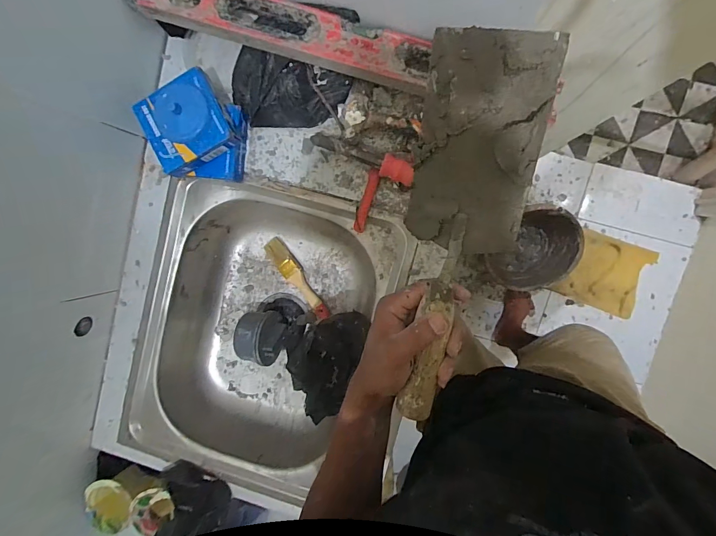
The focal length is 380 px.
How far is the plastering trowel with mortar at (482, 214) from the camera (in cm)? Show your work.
Opposite edges: (482, 29), (420, 422)
Physical span ≈ 35.1 cm
Span in pixels = √((482 − 420)² + (422 − 29)²) = 398 px
Depth = focal length × physical span / span in pixels = 380 × 35.1 / 398 = 33.5 cm
